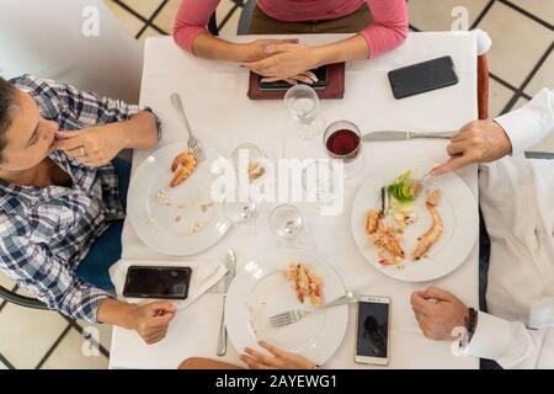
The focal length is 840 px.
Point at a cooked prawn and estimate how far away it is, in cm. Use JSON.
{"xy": [432, 229], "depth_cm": 173.4}
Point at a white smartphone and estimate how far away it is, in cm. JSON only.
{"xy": [373, 330], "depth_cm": 170.4}
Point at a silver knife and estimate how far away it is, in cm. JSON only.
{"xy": [225, 287], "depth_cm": 177.8}
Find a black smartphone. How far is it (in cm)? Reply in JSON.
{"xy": [287, 85], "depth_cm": 187.9}
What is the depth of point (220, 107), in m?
1.912
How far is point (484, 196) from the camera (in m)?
1.872
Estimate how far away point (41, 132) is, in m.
1.736
